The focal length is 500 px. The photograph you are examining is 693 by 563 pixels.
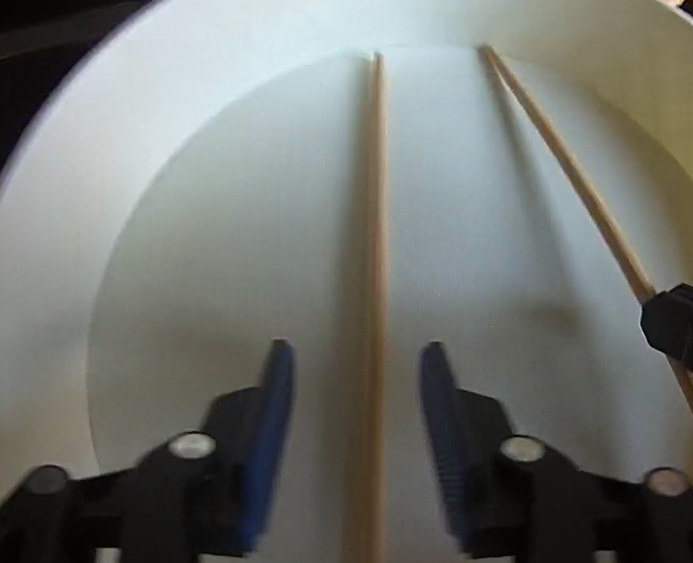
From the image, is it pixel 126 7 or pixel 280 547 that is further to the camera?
pixel 126 7

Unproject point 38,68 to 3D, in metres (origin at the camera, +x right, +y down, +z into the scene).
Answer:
(-0.178, -0.116, 0.222)

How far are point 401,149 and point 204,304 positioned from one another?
92mm

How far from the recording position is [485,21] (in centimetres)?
18.1

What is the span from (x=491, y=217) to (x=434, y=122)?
45 millimetres

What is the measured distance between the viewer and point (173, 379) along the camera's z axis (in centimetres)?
15.6

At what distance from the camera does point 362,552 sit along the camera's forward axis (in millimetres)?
139

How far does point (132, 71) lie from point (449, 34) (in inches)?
5.14

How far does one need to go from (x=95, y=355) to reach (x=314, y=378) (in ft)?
0.254

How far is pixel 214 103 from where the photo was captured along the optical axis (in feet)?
0.585

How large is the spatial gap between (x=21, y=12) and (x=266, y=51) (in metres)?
0.177

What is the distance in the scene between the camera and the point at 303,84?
0.616ft

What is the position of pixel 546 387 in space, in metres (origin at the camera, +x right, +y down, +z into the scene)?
(0.068, 0.038, 0.157)

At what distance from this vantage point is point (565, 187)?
0.179m

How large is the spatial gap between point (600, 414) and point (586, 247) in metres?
0.063

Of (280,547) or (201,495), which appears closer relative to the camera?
(201,495)

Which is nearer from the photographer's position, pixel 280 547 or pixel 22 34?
pixel 280 547

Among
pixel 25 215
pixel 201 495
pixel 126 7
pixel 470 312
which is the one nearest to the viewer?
pixel 201 495

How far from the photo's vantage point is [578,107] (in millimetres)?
190

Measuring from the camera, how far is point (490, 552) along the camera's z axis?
70 mm

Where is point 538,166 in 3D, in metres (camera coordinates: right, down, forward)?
(0.076, -0.045, 0.181)

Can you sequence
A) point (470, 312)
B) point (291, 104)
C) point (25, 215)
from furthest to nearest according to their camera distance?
point (291, 104) > point (470, 312) > point (25, 215)

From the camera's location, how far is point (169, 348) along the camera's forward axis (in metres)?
0.159
